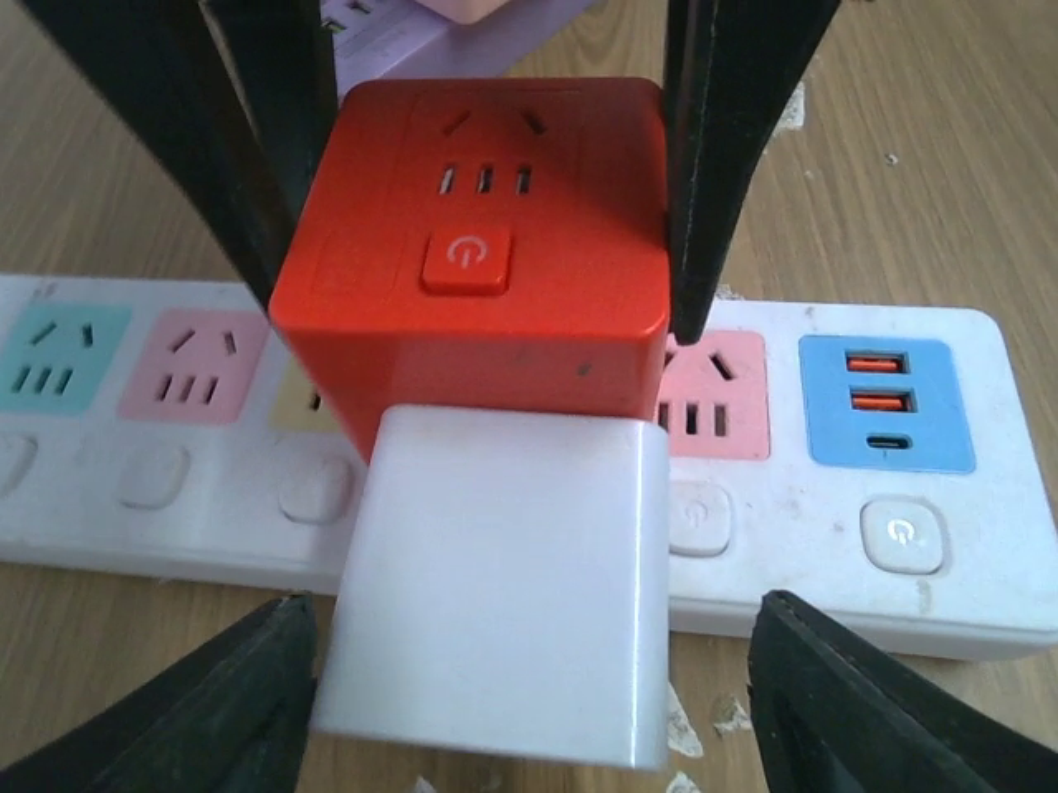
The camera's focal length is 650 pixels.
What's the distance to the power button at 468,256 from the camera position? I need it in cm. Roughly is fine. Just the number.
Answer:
9
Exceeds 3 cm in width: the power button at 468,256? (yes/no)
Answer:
no
